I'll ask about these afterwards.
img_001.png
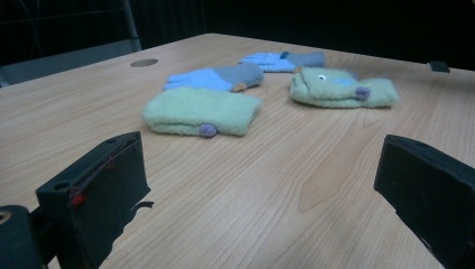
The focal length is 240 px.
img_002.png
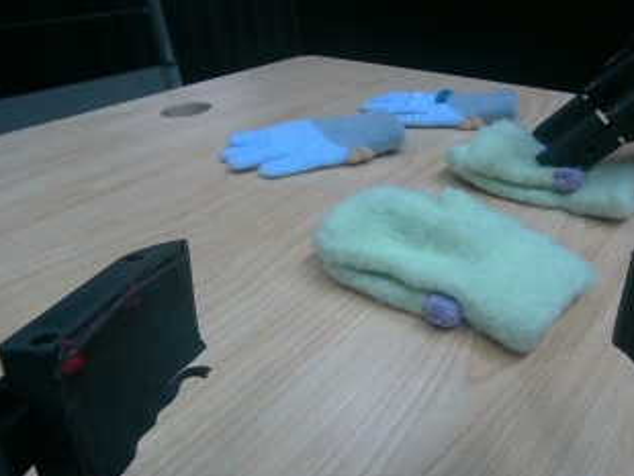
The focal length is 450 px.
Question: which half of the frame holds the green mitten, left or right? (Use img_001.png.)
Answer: Right

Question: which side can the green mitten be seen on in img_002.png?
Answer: Right

